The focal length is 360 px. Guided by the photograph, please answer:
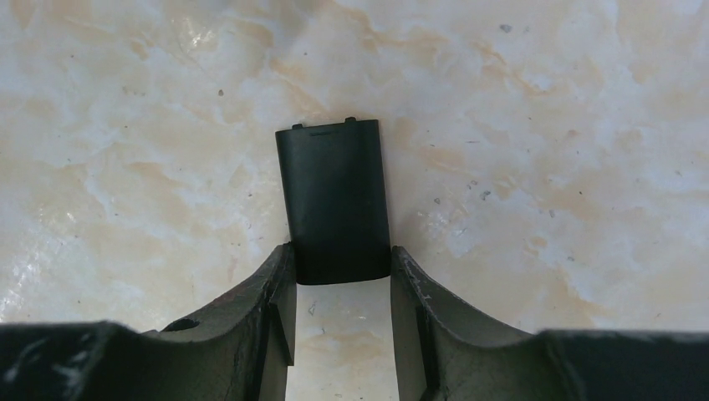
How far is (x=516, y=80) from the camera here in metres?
0.133

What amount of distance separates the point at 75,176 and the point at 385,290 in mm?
138

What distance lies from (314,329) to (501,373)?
5.08 inches

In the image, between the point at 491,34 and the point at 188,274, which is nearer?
the point at 491,34

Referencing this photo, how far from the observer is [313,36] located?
0.431ft

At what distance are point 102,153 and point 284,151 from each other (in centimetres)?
7.6

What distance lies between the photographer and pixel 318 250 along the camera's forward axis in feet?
0.472

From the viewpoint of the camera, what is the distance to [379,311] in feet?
0.521

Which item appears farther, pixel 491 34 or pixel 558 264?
pixel 558 264

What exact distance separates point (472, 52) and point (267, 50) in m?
0.075

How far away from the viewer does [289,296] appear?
0.346ft

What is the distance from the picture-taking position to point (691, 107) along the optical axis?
0.133m

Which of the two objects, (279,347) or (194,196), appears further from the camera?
(194,196)

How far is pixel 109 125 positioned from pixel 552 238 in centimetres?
18.4

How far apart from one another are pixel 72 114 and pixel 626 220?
0.226 meters

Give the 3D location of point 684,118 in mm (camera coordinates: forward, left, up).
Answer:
(134, -124, 32)

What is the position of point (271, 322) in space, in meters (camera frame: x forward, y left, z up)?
(0.086, 0.020, -0.028)

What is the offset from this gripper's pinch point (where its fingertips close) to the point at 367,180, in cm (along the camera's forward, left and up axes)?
(-1.2, -0.9, 2.9)

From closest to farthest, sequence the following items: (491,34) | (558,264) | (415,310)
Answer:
(415,310)
(491,34)
(558,264)

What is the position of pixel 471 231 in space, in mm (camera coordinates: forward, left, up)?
(148, -48, -12)

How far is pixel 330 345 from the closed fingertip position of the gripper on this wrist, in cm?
4.7

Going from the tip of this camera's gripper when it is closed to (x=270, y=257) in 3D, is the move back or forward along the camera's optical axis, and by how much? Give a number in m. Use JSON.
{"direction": "back", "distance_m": 0.026}

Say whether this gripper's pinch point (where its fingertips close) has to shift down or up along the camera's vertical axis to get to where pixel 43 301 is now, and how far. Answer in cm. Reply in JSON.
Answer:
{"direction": "down", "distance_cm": 2.4}

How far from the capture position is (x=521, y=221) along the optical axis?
14.6cm

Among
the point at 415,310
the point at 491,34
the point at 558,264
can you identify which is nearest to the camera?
the point at 415,310

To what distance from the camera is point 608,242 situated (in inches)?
5.81

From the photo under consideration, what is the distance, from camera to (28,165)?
14.7 cm
